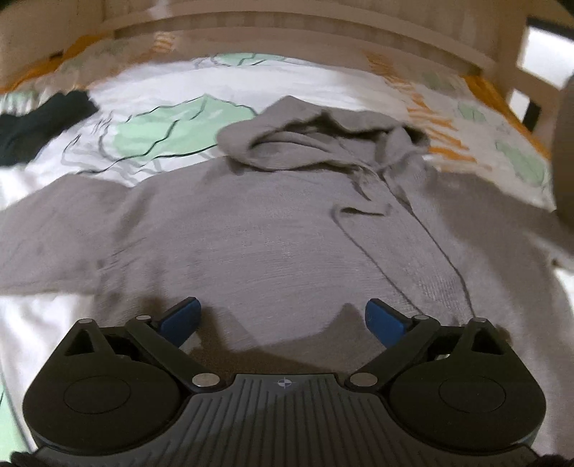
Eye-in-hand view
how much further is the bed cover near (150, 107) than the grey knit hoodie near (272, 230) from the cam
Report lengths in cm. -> 21.0 cm
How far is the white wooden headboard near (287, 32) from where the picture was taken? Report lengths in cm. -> 79.5 cm
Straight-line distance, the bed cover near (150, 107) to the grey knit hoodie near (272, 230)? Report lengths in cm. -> 38.9 cm
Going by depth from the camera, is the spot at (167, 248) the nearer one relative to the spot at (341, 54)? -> yes
